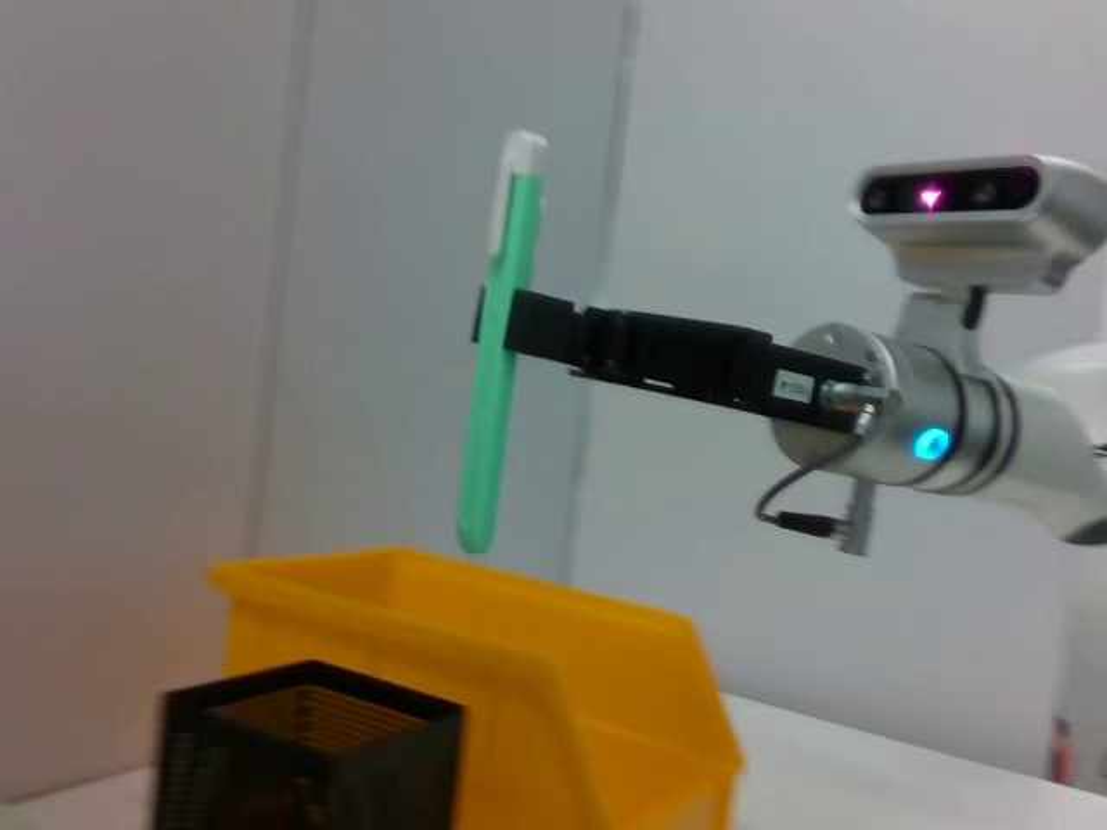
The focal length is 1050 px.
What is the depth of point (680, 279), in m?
0.910
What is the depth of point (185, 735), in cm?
32.3
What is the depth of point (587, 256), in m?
0.911
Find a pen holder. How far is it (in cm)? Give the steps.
Location: (312, 761)
Edges: (159, 745), (460, 745)
Size in the image = 460 - 159 = 301 px
Real size ≈ 9.4 cm
Depth = focal length * real size / size in the image = 1050 * 9.4 / 301 = 32.8 cm
